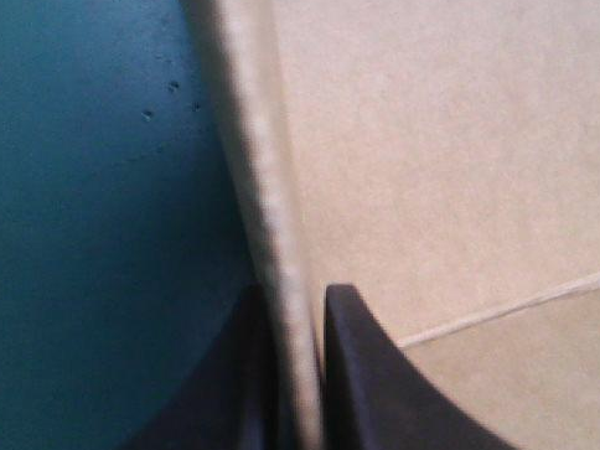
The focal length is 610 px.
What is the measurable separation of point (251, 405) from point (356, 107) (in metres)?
0.148

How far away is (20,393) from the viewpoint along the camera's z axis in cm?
22.4

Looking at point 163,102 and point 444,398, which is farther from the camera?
point 163,102

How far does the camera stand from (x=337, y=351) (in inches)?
3.71

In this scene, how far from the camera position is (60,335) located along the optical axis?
0.731 feet

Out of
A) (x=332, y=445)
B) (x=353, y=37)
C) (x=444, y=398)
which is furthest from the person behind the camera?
(x=353, y=37)

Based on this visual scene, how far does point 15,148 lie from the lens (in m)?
0.212

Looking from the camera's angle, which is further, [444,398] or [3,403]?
[3,403]

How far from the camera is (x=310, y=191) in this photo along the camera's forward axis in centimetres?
21.6

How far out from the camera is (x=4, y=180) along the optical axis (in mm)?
213

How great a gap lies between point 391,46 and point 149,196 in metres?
0.101

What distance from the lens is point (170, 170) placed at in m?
0.220

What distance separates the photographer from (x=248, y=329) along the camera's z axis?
0.099 m

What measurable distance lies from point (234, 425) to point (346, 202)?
14.9 cm

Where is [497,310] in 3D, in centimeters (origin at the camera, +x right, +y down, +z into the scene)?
(7.6, 3.2, 24.0)

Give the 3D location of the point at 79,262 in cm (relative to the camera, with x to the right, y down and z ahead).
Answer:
(-7.8, 1.3, 22.0)

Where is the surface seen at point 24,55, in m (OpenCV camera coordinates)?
(-0.095, -0.059, 0.208)

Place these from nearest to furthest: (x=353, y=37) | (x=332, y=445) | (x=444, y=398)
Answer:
(x=444, y=398) → (x=332, y=445) → (x=353, y=37)

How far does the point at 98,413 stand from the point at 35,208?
3.03 inches

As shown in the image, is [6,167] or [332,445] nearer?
[332,445]

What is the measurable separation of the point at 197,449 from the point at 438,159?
171 mm

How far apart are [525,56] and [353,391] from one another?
0.176 m

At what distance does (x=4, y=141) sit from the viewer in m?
0.211
